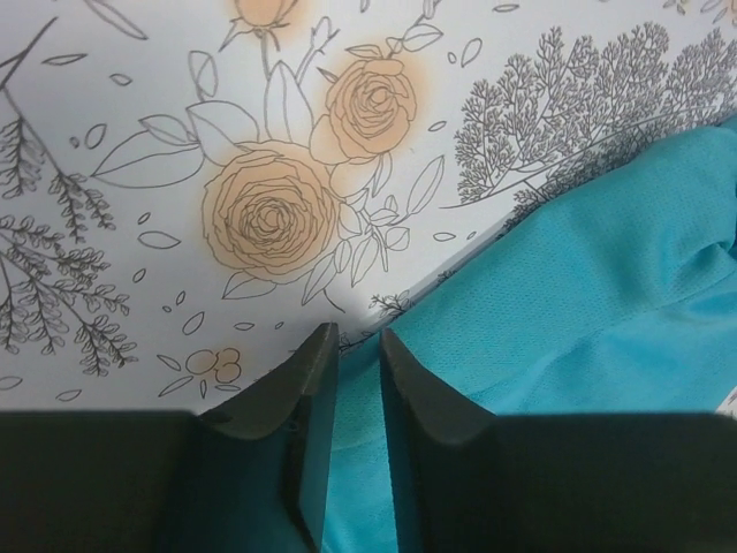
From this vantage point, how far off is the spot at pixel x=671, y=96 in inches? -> 6.5
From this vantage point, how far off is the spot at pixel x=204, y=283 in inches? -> 5.1
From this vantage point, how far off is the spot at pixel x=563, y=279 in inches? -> 6.2
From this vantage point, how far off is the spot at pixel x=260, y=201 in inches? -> 4.9
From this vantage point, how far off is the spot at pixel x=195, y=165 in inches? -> 4.5
